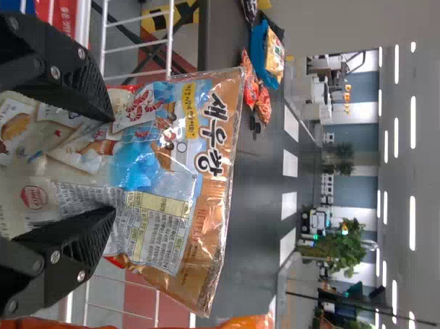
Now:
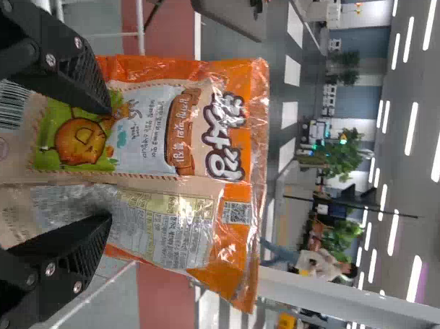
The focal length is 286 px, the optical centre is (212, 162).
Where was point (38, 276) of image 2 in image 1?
on the gripper
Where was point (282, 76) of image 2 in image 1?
[281, 169]
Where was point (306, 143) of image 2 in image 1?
[307, 233]
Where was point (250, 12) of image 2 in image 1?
[249, 134]
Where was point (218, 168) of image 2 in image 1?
moved
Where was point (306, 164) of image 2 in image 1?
[308, 256]
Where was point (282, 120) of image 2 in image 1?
[281, 211]
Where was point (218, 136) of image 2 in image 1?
moved
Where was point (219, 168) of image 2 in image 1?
moved
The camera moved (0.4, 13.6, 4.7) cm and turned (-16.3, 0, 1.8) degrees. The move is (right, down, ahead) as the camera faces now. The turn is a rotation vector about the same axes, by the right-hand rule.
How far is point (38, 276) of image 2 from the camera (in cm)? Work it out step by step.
Same point in image 1: it moves with the camera, so can't triangulate
Depth: about 11.8 cm
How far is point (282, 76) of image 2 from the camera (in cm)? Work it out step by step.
Same point in image 1: (281, 169)
Lens distortion: small
Corrected for the turn = (281, 169) rotated by (16.3, 0, -1.8) degrees = (282, 84)
Parallax in y = 84 - 76 = 8 px, too small to triangulate
Depth: about 531.3 cm
